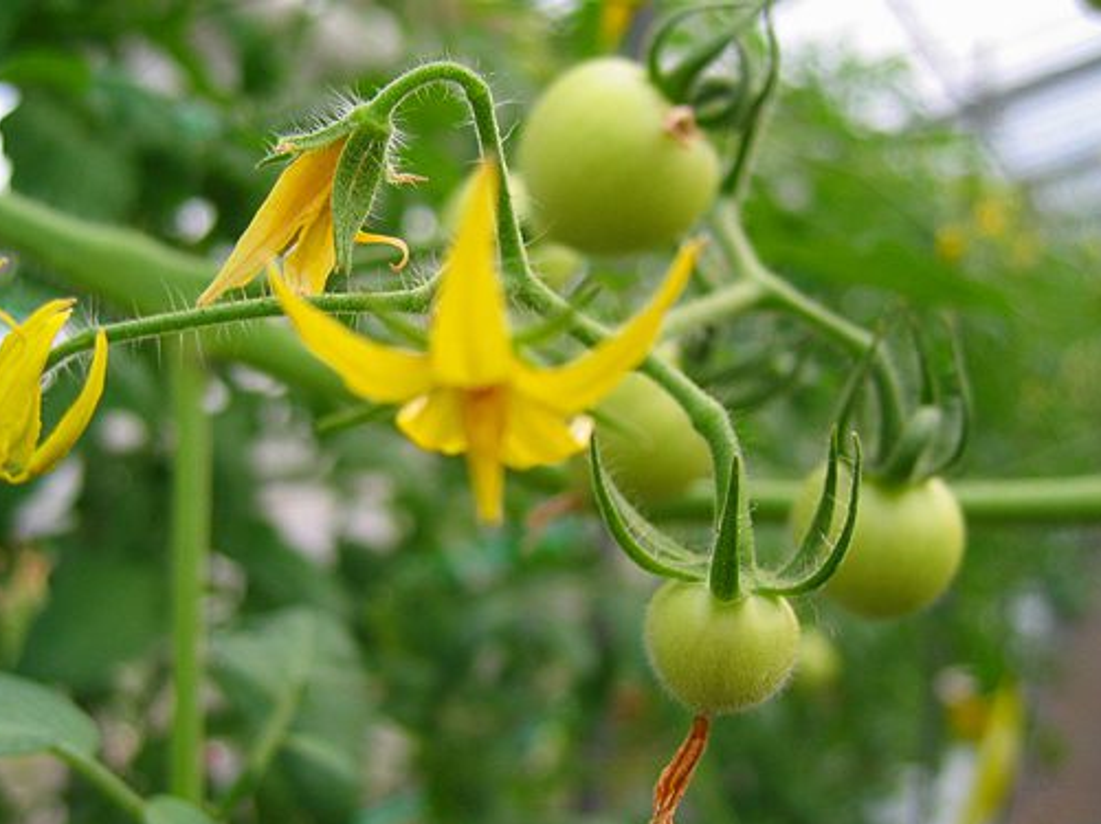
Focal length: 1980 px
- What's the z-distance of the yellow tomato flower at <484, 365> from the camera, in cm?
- Maybe 12.7 centimetres.
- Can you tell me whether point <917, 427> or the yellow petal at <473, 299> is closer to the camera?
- The yellow petal at <473, 299> is the nearer one.
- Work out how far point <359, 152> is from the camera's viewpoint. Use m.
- Point <359, 152> sits about 0.148 metres away.
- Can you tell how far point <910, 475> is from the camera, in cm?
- Depth: 18.8 centimetres.
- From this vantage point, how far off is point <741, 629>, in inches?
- Point <741, 629> sits about 6.0 inches away.
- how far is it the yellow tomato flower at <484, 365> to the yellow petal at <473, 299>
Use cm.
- ~0.5 centimetres
